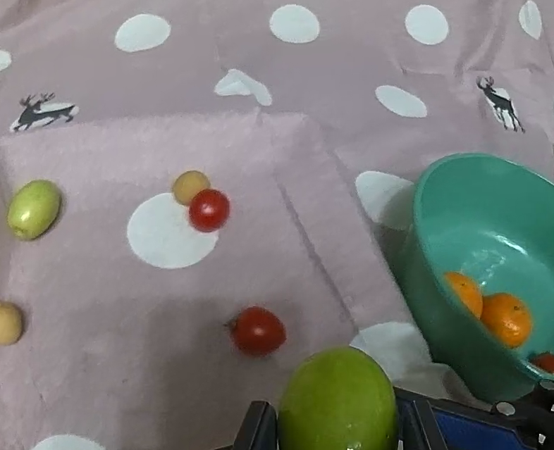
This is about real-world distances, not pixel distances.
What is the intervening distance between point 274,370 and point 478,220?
22.4 centimetres

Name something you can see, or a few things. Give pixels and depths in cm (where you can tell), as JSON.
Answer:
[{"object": "teal bowl", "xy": [421, 215]}, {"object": "small green fruit", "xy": [34, 209], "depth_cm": 27.0}, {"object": "cloth", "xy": [206, 32], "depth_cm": 50.8}, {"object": "large green fruit", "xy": [338, 419], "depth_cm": 10.2}]

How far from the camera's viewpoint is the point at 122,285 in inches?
10.79

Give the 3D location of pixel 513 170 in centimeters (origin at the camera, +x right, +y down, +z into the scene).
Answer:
(19.6, -5.3, 32.7)

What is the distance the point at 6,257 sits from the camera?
26.5 cm

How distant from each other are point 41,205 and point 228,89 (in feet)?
0.707

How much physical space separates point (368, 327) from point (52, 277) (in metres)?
0.213

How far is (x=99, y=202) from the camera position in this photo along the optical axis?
1.039 feet

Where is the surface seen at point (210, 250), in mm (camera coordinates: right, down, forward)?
(-47, 17, 306)

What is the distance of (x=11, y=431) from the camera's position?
0.193 meters

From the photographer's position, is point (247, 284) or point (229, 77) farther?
point (229, 77)

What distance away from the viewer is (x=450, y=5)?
0.580 m

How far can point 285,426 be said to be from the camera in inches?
4.28

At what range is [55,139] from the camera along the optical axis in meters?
0.319

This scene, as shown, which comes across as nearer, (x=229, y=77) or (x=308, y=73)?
(x=229, y=77)

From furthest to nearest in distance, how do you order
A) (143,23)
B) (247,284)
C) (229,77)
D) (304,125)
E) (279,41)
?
(279,41)
(143,23)
(229,77)
(304,125)
(247,284)

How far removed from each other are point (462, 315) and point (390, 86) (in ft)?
1.293

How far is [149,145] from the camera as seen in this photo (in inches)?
13.46
